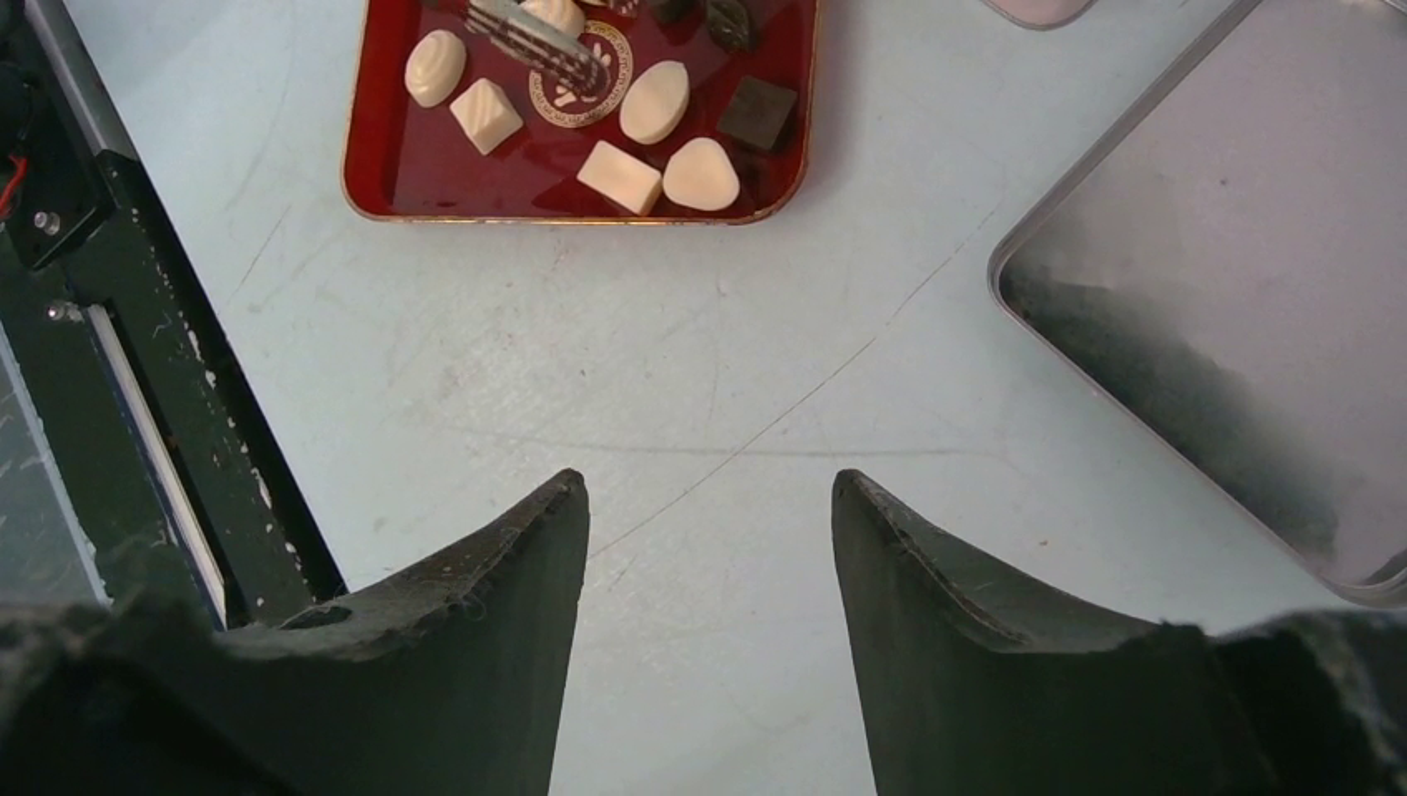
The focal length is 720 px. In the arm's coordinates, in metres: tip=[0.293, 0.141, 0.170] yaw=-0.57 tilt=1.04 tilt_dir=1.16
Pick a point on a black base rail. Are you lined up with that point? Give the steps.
Black base rail: pixel (150, 415)
Going straight down, the gripper lands at: (812, 491)
Error right in the image ~ -0.380 m
Error up in the image ~ 0.048 m
Image right, in the arm's axes = (cos(yaw), sin(yaw)) = (cos(-0.57), sin(-0.57)) = (0.842, -0.540)
Image up, in the arm's axes = (-sin(yaw), cos(yaw)) = (0.540, 0.842)
Move = error right * image right + error up * image up = -0.380 * (0.842, -0.540) + 0.048 * (0.540, 0.842) = (-0.294, 0.246) m
Target = tip + move = (0.293, 0.141) + (-0.294, 0.246) = (-0.001, 0.387) m
Length of the move = sqrt((-0.294)**2 + 0.246**2) = 0.383 m
Lined up (within 0.02 m)? 0.383 >= 0.02, so no
